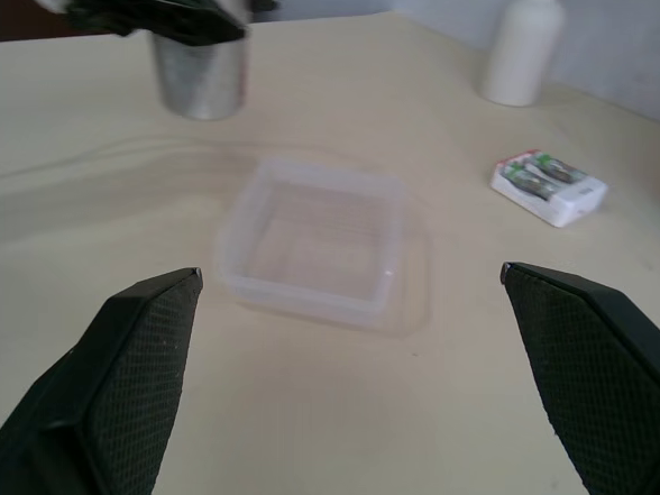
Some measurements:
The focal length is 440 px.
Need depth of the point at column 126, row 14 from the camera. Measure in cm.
Around 20.1 cm.

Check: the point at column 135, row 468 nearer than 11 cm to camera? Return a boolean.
True

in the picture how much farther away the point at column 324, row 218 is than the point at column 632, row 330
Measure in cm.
Around 27.3 cm.

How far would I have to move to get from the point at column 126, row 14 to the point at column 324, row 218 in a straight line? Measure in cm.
Around 18.7 cm.

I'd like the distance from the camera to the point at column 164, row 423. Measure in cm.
Around 7.7 cm.

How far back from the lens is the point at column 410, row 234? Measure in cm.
Around 34.0 cm.

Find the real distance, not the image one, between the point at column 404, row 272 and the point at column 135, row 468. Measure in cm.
Around 25.4 cm.

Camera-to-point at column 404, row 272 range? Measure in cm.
Around 30.7 cm.

